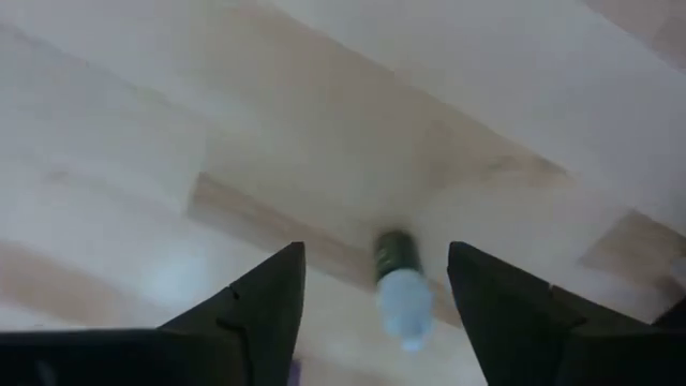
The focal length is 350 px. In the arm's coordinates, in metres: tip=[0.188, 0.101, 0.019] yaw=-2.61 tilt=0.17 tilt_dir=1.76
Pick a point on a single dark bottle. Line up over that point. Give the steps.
Single dark bottle: at (399, 281)
Going straight down, the gripper lands at: (375, 202)
Gap right in the image ≈ 0.009 m
Gap up in the image ≈ -0.013 m
Image right, in the arm's axes = (cos(yaw), sin(yaw)) = (cos(-2.61), sin(-2.61)) = (-0.862, -0.507)
Image up, in the arm's axes = (-sin(yaw), cos(yaw)) = (0.507, -0.862)
Move = gap right × image right + gap up × image up = 0.009 × (-0.862, -0.507) + (-0.013) × (0.507, -0.862) = (-0.014, 0.007) m
Target = tip + move = (0.188, 0.101) + (-0.014, 0.007) = (0.174, 0.108) m
Distance to move = √((-0.014)² + 0.007²) = 0.016 m
Lined up before moving (within 0.02 m)? 0.016 < 0.02, so yes
